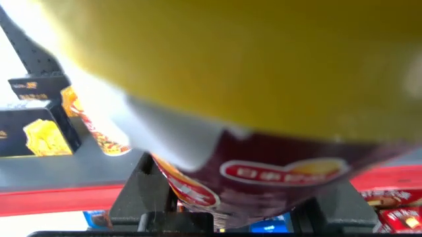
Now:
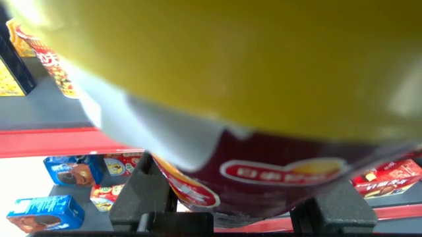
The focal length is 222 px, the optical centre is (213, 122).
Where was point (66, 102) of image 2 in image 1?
[106, 159]
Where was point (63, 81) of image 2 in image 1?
[104, 143]
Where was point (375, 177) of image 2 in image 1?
[418, 223]
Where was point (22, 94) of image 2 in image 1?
[70, 153]
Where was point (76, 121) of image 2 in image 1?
[113, 178]
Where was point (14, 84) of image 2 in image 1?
[65, 145]
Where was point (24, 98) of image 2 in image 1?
[72, 156]
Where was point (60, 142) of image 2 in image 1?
[100, 197]
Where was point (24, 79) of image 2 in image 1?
[73, 141]
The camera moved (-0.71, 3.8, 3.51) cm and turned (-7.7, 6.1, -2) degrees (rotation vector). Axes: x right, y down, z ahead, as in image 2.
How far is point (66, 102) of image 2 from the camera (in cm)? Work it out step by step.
Match in image 1: (106, 159)
Lens distortion: small
With the camera's turn undone = (106, 159) rotated by (7.7, -6.1, 2) degrees = (76, 126)
Disparity in y = 126 - 102 = 24 px
Pixels from centre = 126 - 122 = 4 px
Depth = (focal length * move down - pixels from centre * move ahead) / disparity = (222 * 3.8 - 4 * 3.51) / 24 = (843.6 - 14.04) / 24 = 829.56 / 24 = 34.6 cm
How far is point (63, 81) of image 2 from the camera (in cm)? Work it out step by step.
Match in image 1: (104, 143)
Lens distortion: small
With the camera's turn undone = (104, 143) rotated by (7.7, -6.1, 2) degrees = (73, 109)
Disparity in y = 109 - 81 = 28 px
Pixels from centre = 109 - 122 = -13 px
Depth = (focal length * move down - pixels from centre * move ahead) / disparity = (222 * 3.8 - (-13) * 3.51) / 28 = (843.6 - (-45.63)) / 28 = 889.23 / 28 = 31.8 cm
